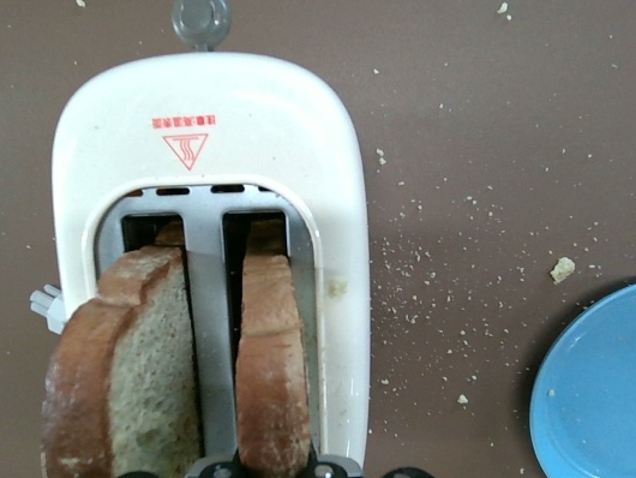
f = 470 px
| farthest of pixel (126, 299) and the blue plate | the blue plate |
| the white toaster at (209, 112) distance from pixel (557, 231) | 0.271 m |
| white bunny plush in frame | false |
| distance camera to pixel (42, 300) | 0.337 m |
